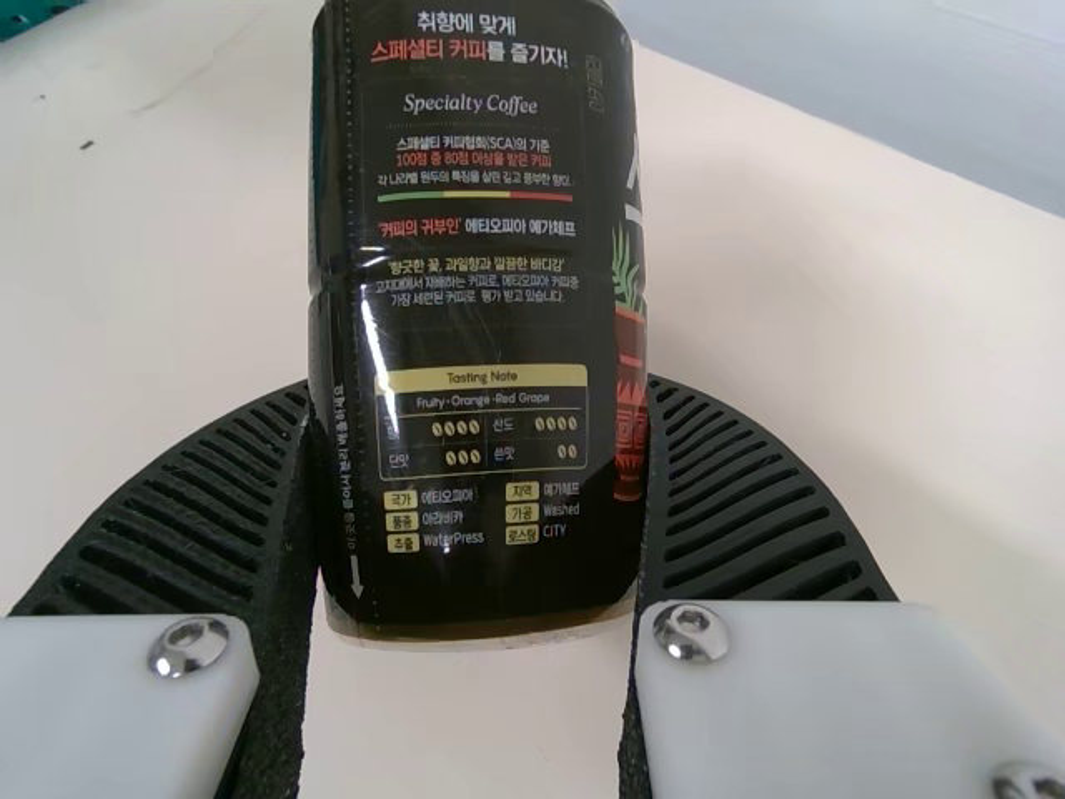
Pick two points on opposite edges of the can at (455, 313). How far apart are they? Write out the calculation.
Actual span ≈ 5.3 cm
Endpoints: (310, 313), (644, 313)
Apparent span = 644 - 310 = 334 px
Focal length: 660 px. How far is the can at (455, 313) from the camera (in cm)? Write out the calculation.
Depth = focal length * actual span / apparent span = 660 * 5.3 / 334 = 10.5 cm
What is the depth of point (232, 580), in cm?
7.7
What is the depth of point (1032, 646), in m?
0.179
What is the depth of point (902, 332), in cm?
23.5
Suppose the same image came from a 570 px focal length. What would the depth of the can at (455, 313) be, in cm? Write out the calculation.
Depth = focal length * actual span / apparent span = 570 * 5.3 / 334 = 9.0 cm
